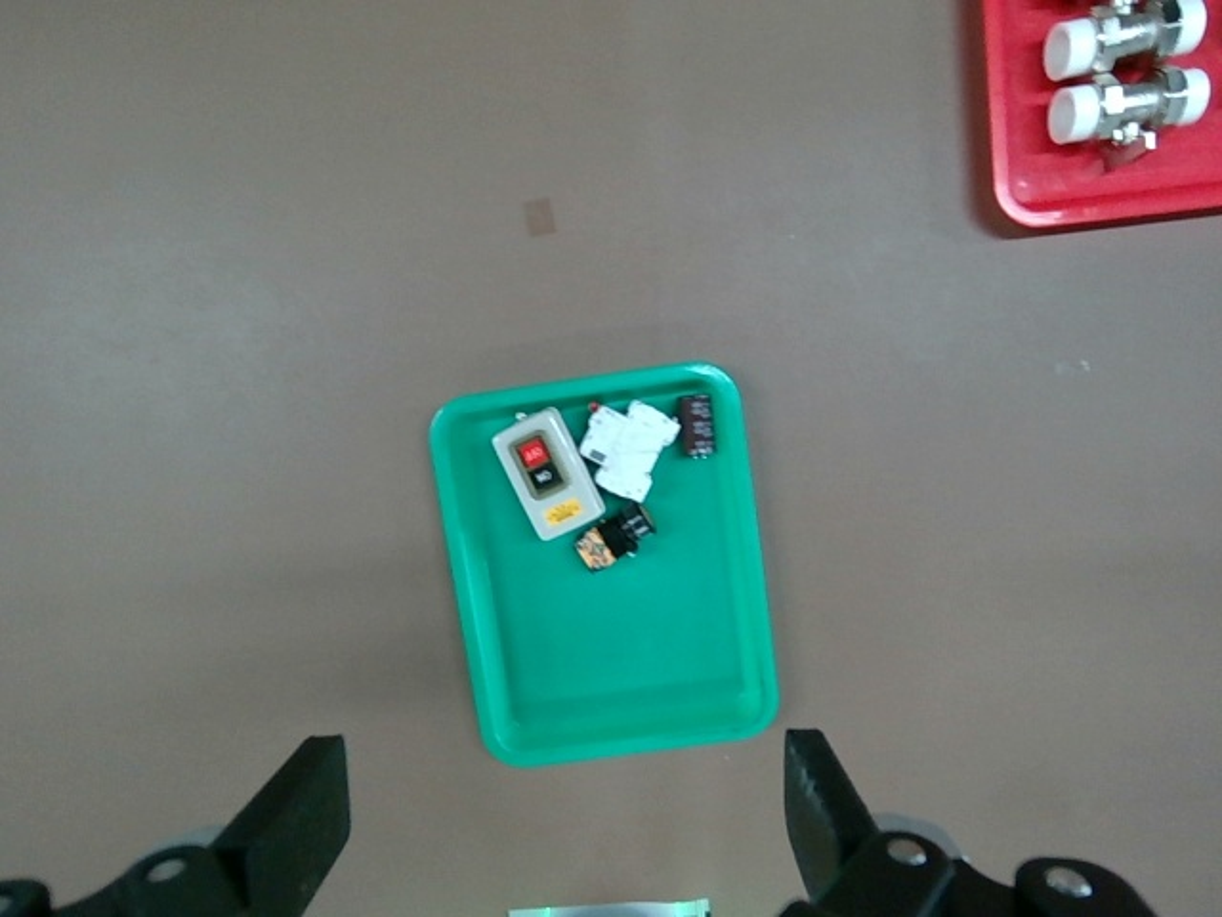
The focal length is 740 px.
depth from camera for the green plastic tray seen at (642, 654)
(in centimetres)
66.7 centimetres

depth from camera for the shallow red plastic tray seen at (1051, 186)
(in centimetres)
61.3 centimetres

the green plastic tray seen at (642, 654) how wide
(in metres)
0.264 metres

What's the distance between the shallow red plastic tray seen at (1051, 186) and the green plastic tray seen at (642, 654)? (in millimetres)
530 millimetres

